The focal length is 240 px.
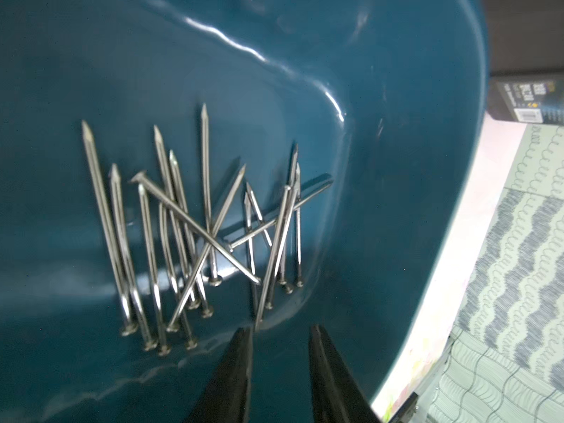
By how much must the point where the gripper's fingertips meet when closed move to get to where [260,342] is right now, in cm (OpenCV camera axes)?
(-1.2, 2.4, 4.5)

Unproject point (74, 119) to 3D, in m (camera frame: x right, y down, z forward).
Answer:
(-0.060, -0.025, 0.068)

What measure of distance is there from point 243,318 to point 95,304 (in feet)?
0.233

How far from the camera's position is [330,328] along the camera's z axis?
0.148 m

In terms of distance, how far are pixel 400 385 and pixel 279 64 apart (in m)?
0.530

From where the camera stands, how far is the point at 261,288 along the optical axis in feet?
0.439

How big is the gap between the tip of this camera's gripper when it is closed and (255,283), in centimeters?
3.8

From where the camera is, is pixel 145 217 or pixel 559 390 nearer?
pixel 145 217

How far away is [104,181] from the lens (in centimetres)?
7.7

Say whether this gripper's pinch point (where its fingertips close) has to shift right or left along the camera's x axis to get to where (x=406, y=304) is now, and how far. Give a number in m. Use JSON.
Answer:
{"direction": "right", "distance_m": 0.067}

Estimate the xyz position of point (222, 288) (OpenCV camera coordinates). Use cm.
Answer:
(-3.0, 3.6, 11.9)

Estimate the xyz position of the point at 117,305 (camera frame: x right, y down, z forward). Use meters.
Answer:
(-0.063, 0.033, 0.091)

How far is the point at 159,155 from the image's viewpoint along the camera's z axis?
0.083 meters

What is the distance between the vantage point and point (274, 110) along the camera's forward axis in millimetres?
105

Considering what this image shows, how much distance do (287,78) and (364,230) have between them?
3.45 inches

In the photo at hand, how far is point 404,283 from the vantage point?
0.418 feet

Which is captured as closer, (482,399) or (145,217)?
(145,217)

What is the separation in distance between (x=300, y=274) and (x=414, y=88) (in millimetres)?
107

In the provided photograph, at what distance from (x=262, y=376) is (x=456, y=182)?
130 mm

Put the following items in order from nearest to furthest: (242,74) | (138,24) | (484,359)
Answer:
(138,24) < (242,74) < (484,359)

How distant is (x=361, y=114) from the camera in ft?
0.385

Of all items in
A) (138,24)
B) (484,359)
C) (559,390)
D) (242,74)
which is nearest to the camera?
(138,24)

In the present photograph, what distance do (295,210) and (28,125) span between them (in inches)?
4.15

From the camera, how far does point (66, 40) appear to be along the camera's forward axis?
61 millimetres

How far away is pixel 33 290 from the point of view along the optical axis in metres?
0.074

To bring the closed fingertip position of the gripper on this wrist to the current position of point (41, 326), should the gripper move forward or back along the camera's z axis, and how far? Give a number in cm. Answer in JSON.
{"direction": "back", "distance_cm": 1.8}

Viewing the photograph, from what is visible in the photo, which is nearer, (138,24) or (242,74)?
(138,24)
